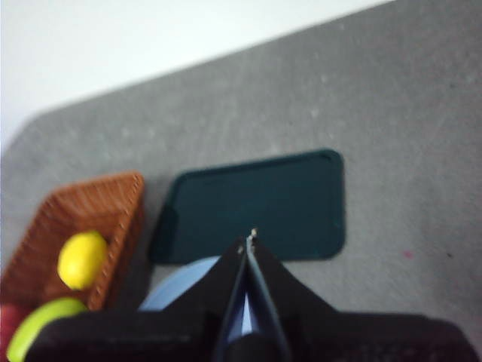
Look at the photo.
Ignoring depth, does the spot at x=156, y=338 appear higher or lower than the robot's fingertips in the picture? Lower.
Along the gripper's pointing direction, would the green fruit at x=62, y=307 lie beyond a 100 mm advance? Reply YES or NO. YES.
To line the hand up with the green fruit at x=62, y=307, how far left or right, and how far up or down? 210 mm to the left / 204 mm down.
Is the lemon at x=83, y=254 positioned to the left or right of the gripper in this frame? Left.
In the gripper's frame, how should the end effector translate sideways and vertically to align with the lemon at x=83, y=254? 220 mm to the left / 187 mm down.
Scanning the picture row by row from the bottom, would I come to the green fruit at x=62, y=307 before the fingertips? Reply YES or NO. YES.
